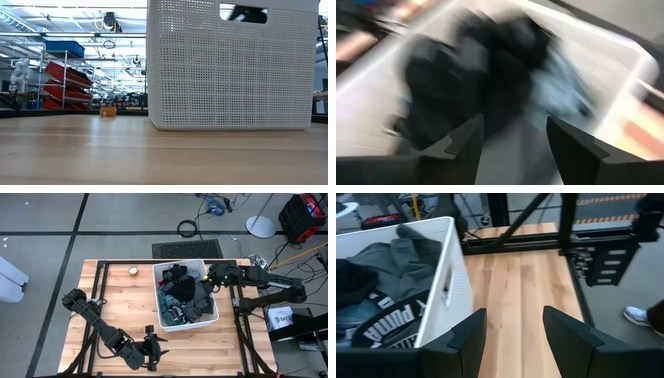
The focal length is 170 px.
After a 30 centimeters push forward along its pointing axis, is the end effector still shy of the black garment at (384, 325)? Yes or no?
no
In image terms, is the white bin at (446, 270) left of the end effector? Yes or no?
yes
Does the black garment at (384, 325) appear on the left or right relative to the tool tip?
left
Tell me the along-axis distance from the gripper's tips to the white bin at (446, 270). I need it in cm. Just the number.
17.8
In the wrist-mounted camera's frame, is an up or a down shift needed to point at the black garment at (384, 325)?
down
